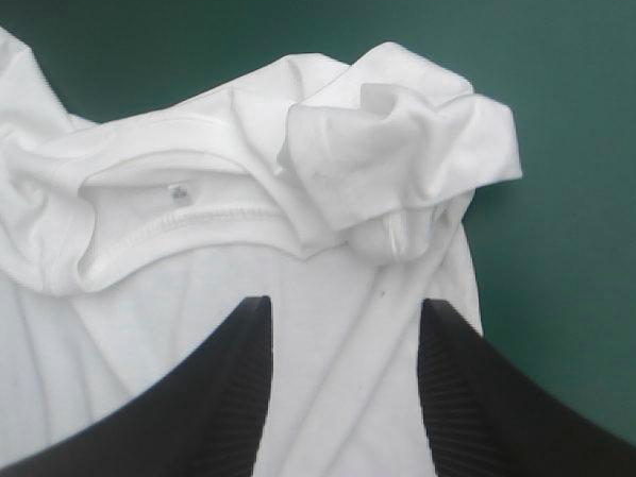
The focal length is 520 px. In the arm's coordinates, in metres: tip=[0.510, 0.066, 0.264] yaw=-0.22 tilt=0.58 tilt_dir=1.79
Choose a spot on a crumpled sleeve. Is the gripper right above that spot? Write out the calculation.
Crumpled sleeve: at (404, 148)
Where the gripper would land: (425, 305)
Offset right in the image ≈ -0.003 m
Offset up in the image ≈ 0.074 m
Image right, in the arm's axes = (cos(yaw), sin(yaw)) = (cos(-0.22), sin(-0.22)) = (0.976, -0.218)
Image up, in the arm's axes = (-sin(yaw), cos(yaw)) = (0.218, 0.976)
Move = offset right × image right + offset up × image up = -0.003 × (0.976, -0.218) + 0.074 × (0.218, 0.976) = (0.013, 0.073) m
Target = tip + move = (0.510, 0.066) + (0.013, 0.073) = (0.523, 0.139) m
Length of the move = √(0.013² + 0.073²) = 0.074 m
Lined up (within 0.02 m)? 0.074 ≥ 0.02, so no
